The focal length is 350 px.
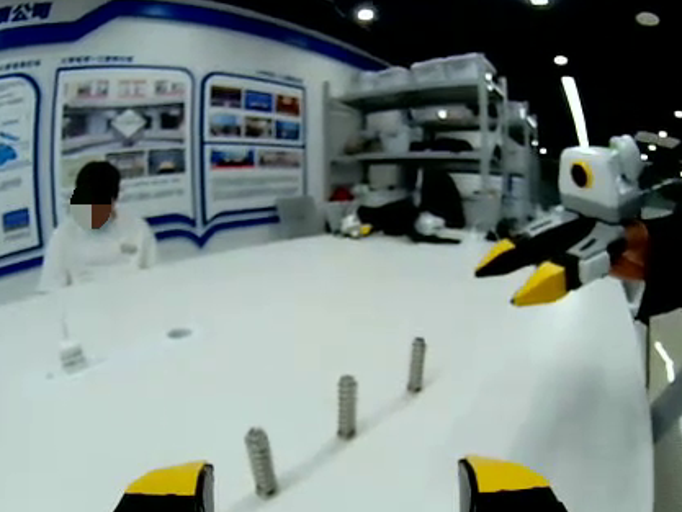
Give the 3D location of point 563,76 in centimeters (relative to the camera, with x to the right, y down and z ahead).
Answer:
(296.0, -253.0, 349.2)

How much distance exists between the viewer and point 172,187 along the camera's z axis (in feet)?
6.764

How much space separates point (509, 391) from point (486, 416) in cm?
5.7

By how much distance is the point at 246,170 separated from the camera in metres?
2.461

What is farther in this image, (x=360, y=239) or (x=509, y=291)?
(x=360, y=239)

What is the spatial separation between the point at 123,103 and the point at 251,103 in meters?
0.973

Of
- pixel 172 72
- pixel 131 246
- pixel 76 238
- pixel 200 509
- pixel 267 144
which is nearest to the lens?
pixel 200 509

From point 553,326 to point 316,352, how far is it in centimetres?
39.5

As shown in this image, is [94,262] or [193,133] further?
[193,133]

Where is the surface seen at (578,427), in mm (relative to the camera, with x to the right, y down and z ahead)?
(231, 154, 243)

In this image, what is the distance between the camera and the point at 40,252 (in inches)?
56.61

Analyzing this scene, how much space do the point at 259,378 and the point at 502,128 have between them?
3.071m

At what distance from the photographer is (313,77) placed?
277.2cm

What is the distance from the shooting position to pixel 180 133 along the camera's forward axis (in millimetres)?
2030

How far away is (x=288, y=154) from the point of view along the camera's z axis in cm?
273.3

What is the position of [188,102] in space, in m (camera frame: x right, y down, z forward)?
(-1.004, -1.073, 2.025)

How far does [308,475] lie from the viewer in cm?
21.8

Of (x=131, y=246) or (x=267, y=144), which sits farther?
(x=267, y=144)

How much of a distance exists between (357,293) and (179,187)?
188.5 cm

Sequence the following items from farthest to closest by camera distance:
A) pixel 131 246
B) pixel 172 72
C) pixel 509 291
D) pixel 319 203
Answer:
1. pixel 319 203
2. pixel 172 72
3. pixel 131 246
4. pixel 509 291

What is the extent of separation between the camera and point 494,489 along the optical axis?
0.072 m

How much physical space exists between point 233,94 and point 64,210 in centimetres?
140.7

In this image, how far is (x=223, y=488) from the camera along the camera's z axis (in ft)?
0.649
